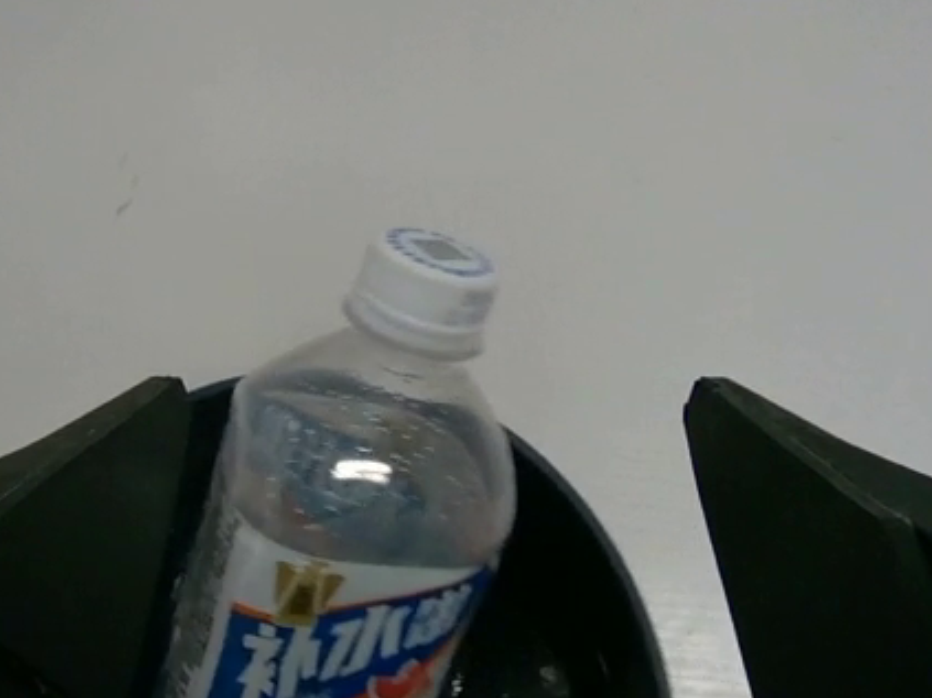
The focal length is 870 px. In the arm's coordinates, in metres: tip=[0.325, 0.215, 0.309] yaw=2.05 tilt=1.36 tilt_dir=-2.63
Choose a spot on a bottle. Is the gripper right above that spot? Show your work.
Bottle: at (353, 615)
Spot straight below the gripper: (534, 625)
Error right in the image ≈ -0.024 m
Error up in the image ≈ -0.028 m
Image right, in the arm's axes = (cos(yaw), sin(yaw)) = (cos(2.05), sin(2.05)) = (-0.461, 0.887)
Image up, in the arm's axes = (-sin(yaw), cos(yaw)) = (-0.887, -0.461)
Move = error right * image right + error up * image up = -0.024 * (-0.461, 0.887) + (-0.028) * (-0.887, -0.461) = (0.036, -0.008) m
New position = tip + move = (0.325, 0.215) + (0.036, -0.008) = (0.361, 0.207) m
Length of the move = sqrt(0.036^2 + (-0.008)^2) = 0.037 m
Lined up (within 0.02 m)? 0.037 >= 0.02, so no
